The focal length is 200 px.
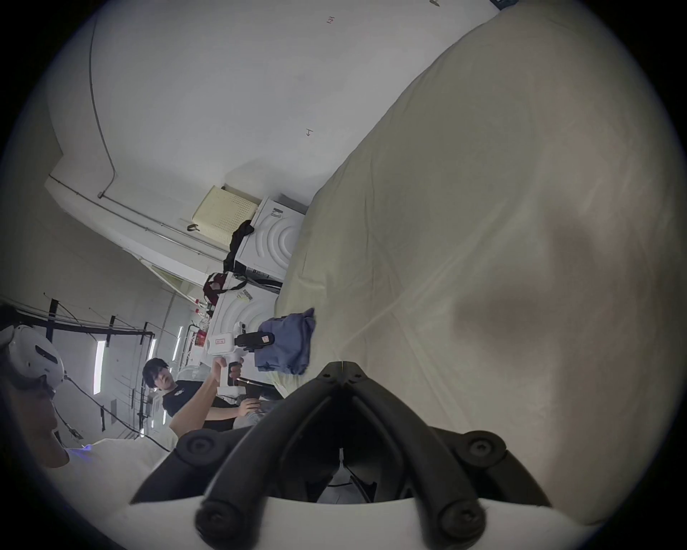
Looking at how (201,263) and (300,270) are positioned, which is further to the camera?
(201,263)

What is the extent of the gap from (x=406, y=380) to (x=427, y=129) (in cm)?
44.4

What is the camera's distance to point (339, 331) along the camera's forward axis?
1.176 feet

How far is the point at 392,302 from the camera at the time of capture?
0.259 m

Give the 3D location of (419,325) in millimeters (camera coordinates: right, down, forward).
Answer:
(83, 54, 207)

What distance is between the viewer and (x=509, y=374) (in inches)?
4.18

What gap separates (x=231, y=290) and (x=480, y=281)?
3.942ft

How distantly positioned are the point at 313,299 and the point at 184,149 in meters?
1.675

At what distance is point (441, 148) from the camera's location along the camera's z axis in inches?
10.58

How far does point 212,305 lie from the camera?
1.050 meters

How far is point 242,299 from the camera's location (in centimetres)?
109.2

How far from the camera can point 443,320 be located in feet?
0.597

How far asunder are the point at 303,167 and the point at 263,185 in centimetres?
41.0

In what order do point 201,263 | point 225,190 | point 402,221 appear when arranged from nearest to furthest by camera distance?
point 402,221 < point 225,190 < point 201,263

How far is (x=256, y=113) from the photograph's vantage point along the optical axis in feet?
2.802

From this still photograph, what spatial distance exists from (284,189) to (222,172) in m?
0.559

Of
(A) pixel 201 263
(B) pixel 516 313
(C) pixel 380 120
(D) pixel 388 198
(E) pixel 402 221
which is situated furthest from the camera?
(A) pixel 201 263

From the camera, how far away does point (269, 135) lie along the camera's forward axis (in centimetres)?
100.1

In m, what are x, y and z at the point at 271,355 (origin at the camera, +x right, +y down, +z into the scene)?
(-0.207, 0.229, 0.533)

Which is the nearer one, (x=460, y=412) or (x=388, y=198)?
(x=460, y=412)

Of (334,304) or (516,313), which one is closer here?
(516,313)

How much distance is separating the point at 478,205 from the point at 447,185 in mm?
69

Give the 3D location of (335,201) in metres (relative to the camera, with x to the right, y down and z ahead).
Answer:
(-0.032, -0.284, 0.746)
